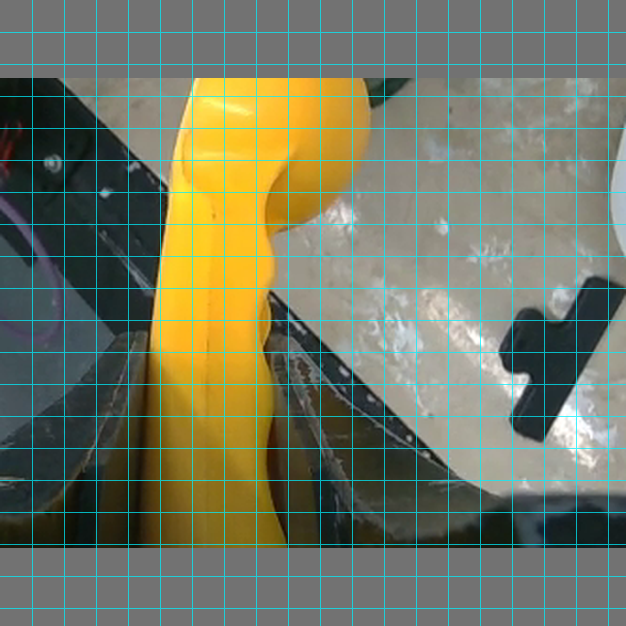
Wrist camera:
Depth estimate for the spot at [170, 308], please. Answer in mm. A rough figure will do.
134 mm
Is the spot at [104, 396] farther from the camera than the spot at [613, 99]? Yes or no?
No
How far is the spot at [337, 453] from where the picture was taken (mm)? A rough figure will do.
88 mm
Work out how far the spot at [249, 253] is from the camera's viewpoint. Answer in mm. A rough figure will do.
142 mm
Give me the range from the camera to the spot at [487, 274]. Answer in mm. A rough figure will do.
457 mm
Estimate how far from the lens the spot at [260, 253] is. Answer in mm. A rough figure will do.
143 mm
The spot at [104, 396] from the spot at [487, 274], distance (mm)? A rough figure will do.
379 mm
